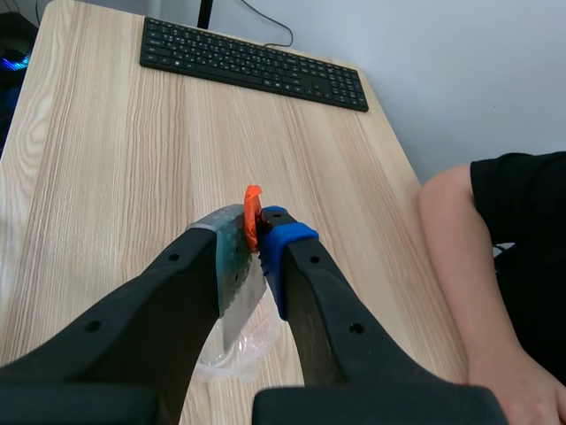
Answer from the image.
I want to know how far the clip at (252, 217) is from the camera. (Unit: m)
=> 0.127 metres
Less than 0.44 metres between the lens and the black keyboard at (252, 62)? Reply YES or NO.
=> NO
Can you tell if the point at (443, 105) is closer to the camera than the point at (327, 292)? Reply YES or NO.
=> NO
